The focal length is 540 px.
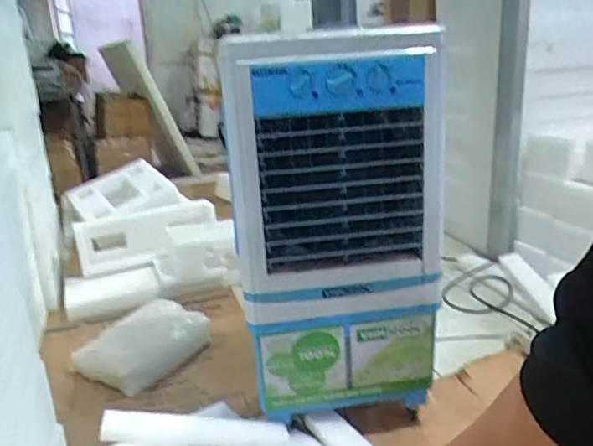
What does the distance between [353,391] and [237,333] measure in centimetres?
60.6

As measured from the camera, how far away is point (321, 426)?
4.403 feet

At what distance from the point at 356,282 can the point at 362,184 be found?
0.229 metres

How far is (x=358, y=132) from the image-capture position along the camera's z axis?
1.140 m

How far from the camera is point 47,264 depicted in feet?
6.902

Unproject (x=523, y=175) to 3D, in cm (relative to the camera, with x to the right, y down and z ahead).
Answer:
(91.4, -19.1, 216.5)

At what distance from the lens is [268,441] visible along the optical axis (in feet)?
4.242

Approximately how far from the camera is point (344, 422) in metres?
1.345

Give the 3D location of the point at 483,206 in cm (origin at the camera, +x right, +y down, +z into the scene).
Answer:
(81.7, -7.1, 234.2)

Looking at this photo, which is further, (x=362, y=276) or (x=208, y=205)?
(x=208, y=205)

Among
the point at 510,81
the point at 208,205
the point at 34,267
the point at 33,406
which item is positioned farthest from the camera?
the point at 208,205

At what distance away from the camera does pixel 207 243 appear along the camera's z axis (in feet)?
8.021

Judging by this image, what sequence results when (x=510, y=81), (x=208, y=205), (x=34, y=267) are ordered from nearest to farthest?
(x=34, y=267)
(x=510, y=81)
(x=208, y=205)

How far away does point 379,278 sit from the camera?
1.236 metres

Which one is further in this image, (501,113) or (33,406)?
(501,113)

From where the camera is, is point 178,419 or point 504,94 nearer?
point 178,419

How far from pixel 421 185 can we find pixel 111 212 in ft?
5.900

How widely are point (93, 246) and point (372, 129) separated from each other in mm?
1683

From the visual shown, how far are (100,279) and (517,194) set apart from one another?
1.773 meters

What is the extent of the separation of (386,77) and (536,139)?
49.62 inches

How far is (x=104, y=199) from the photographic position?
2670 mm

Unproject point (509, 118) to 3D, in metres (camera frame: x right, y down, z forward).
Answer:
(0.862, -0.422, 2.169)

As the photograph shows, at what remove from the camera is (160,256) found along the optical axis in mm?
2383
